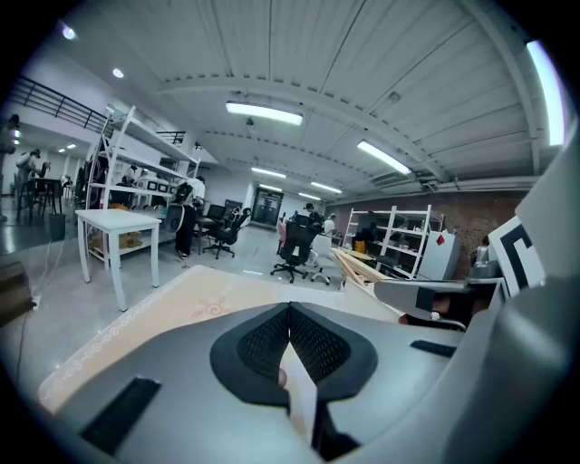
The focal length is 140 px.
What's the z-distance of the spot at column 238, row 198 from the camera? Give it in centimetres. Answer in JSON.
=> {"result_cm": 513}
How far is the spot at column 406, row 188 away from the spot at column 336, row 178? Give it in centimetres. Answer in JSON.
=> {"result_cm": 240}
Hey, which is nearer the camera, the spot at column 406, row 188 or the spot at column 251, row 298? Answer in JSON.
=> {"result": "spot at column 251, row 298"}
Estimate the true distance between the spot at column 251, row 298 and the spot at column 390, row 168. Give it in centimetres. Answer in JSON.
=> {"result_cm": 405}
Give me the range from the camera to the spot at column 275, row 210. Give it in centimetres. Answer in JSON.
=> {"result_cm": 539}
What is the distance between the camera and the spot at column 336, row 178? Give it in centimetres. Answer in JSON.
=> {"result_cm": 470}
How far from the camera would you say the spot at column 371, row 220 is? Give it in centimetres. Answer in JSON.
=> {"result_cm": 328}
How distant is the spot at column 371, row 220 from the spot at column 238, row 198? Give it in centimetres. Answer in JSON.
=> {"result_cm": 462}
